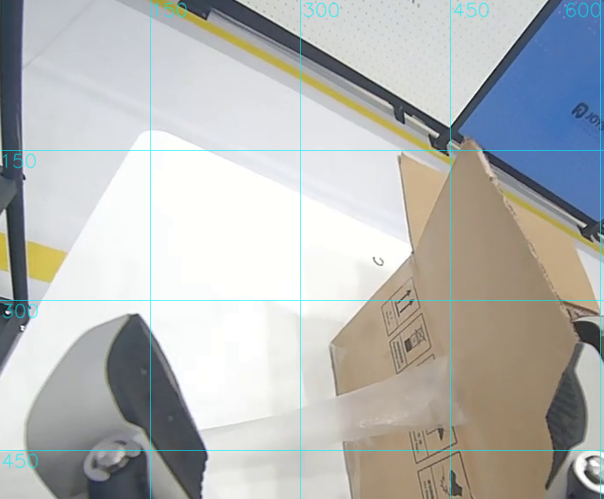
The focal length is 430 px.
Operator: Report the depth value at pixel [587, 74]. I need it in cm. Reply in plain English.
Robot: I'd say 229.1 centimetres.
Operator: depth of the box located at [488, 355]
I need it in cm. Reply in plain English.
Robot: The depth is 24.0 centimetres.
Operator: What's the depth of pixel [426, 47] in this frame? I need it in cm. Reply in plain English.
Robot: It's 229.5 centimetres away.
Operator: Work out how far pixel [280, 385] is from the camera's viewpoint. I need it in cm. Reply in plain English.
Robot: I'd estimate 41.2 centimetres.
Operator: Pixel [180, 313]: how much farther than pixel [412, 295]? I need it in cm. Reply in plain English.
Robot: Estimated 7.4 centimetres.
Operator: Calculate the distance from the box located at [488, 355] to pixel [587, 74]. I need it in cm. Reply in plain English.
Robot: Somewhere around 271.3 centimetres.
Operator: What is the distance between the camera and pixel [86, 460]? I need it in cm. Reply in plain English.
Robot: Its depth is about 7.6 centimetres.
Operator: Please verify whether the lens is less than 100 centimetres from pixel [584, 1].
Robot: nope
